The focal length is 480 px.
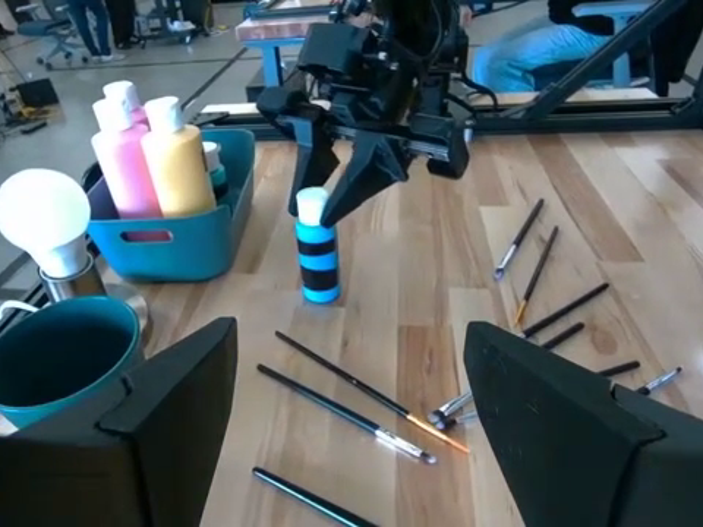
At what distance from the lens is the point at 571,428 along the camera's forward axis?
0.073 metres

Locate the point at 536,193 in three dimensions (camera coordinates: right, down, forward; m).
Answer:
(0.209, -0.079, 0.556)

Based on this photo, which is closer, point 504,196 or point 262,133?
point 504,196

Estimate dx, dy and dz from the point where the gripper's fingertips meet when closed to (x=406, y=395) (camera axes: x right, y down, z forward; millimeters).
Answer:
(36, 73, 224)

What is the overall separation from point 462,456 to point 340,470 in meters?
0.075

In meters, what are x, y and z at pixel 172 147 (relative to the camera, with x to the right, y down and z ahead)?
(-0.147, -0.095, 0.377)

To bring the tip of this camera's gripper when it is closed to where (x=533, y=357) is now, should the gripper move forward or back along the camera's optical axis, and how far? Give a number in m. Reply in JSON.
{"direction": "back", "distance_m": 0.023}

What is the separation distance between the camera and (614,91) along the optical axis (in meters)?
0.767

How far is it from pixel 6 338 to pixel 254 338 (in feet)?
0.585

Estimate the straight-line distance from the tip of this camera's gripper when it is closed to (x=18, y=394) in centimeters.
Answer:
23.3

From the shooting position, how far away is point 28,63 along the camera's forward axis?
174.41 inches

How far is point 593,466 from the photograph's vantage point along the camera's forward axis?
2.71 inches

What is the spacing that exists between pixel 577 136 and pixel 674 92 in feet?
0.705

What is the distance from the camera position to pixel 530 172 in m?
0.600

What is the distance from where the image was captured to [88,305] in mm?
264

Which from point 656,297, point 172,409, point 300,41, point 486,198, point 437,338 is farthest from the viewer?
point 300,41

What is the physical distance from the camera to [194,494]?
0.252 ft

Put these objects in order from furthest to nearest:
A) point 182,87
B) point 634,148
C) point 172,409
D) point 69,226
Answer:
point 182,87 > point 634,148 > point 69,226 > point 172,409

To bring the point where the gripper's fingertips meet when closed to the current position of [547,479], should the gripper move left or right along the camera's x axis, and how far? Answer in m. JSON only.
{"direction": "right", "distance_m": 0.031}

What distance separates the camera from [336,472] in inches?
11.36

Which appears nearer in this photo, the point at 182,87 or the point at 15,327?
the point at 15,327

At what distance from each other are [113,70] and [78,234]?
16.795 ft

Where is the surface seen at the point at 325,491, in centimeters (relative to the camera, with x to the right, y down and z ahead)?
(-1.6, 13.5, 27.8)

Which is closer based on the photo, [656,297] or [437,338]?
[437,338]

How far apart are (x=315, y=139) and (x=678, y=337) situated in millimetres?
315

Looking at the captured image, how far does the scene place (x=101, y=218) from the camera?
436 mm

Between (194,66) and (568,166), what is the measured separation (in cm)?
456.9
